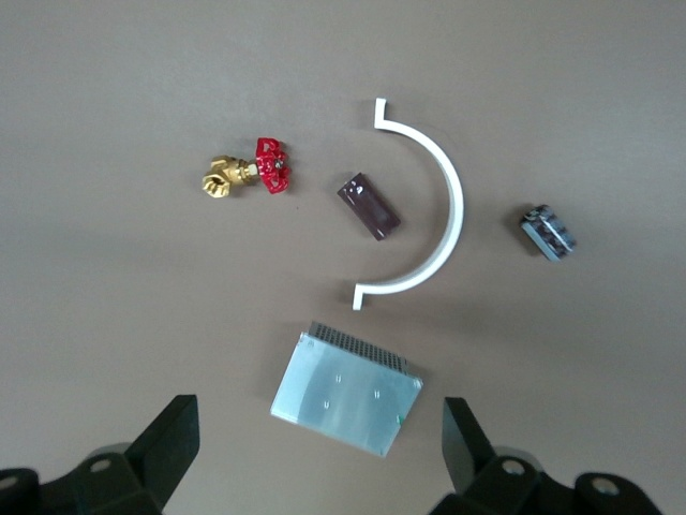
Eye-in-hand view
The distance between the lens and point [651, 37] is 35.7 centimeters.
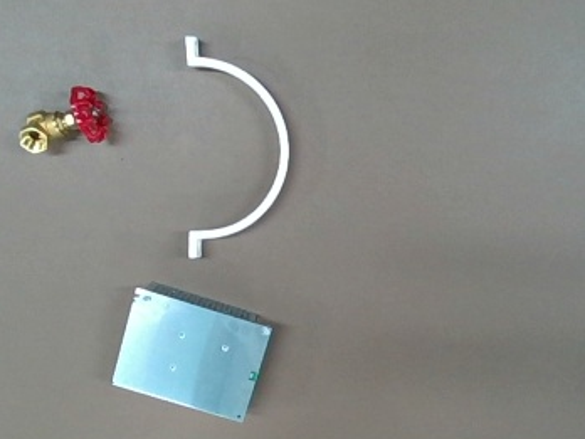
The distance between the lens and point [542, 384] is 63.8 centimeters.
